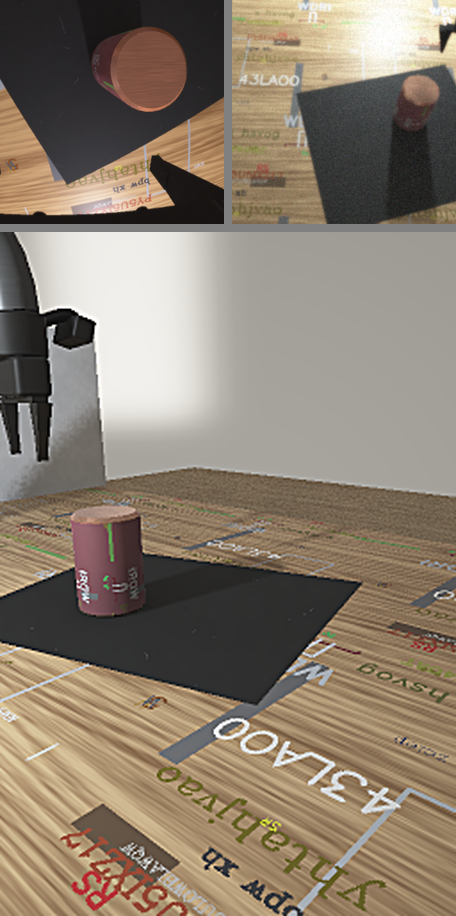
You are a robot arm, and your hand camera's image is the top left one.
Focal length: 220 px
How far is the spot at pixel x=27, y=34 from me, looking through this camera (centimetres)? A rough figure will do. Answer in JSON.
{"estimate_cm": 25}
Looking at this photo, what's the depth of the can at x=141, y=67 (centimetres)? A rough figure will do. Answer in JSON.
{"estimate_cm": 18}
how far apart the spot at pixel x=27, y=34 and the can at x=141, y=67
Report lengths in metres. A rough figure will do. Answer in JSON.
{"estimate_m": 0.16}
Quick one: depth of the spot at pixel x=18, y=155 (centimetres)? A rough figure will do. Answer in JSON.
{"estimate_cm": 28}
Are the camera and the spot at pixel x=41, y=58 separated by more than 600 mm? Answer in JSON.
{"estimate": false}
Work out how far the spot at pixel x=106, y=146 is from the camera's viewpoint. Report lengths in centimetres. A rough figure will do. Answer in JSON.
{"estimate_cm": 31}
